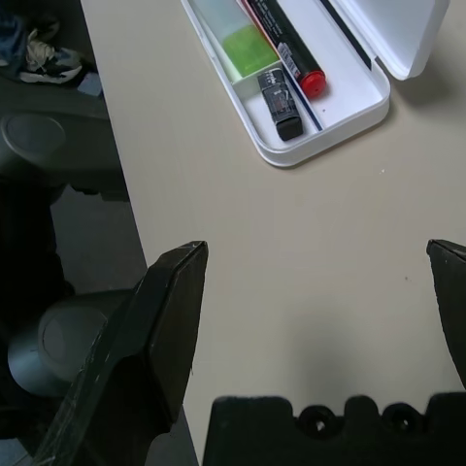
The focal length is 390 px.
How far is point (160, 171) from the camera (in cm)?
24.3
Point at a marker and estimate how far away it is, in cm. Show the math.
Pixel: (267, 14)
Opposite edges: (276, 51), (298, 36)
Size in pixels = sqrt((298 - 276)^2 + (51 - 36)^2) = 27 px
Actual size: about 1.6 cm
Distance = focal length * actual size / size in pixels = 390 * 1.6 / 27 = 23.1 cm
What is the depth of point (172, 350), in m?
0.09
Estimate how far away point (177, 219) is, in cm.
23.0
